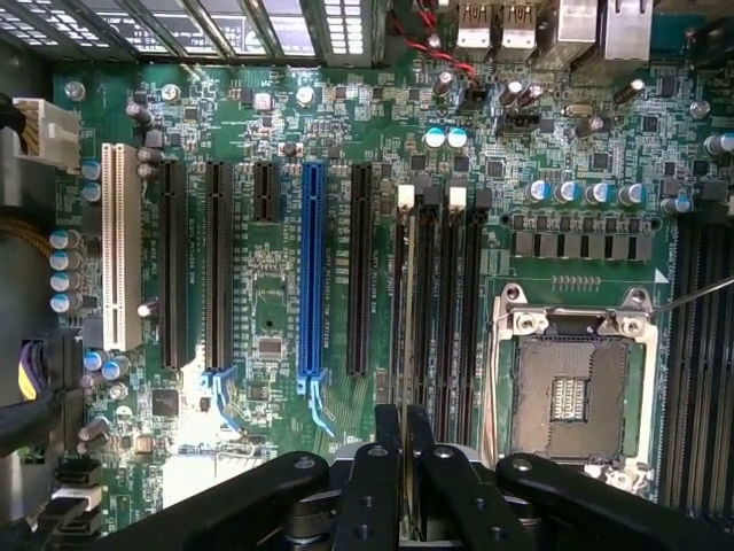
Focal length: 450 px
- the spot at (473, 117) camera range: 0.19 metres
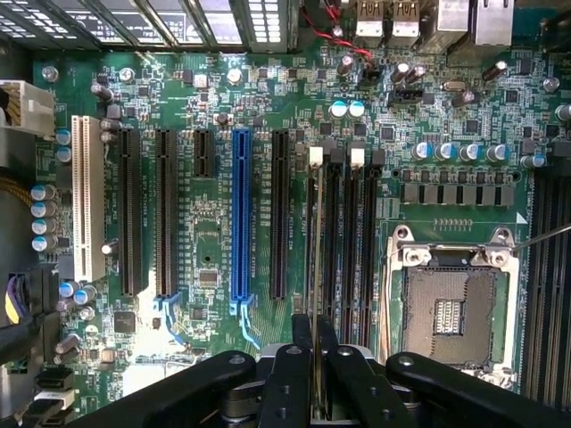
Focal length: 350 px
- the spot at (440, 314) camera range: 0.19 metres
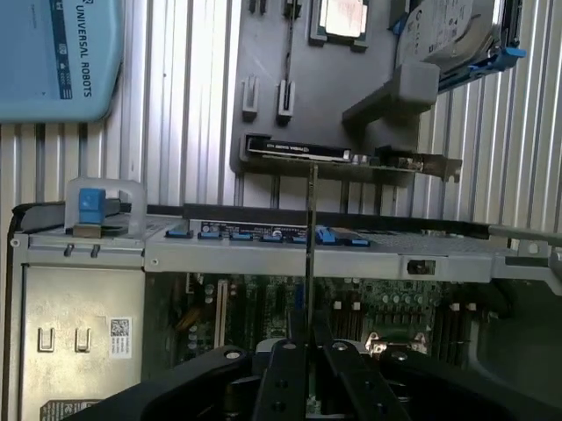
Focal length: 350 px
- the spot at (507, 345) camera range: 0.35 metres
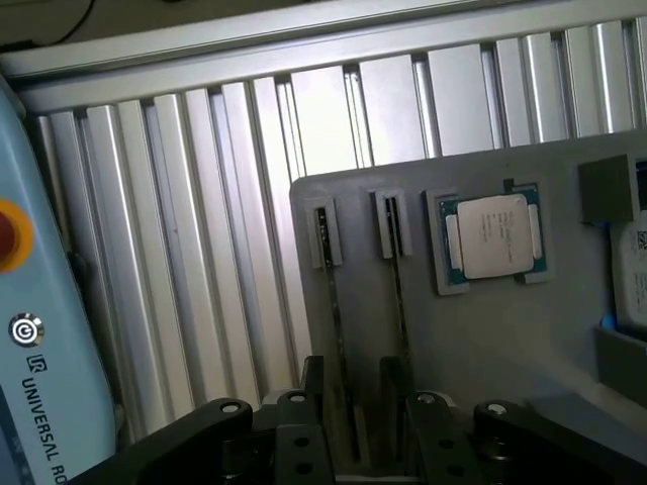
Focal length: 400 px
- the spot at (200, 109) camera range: 0.23 metres
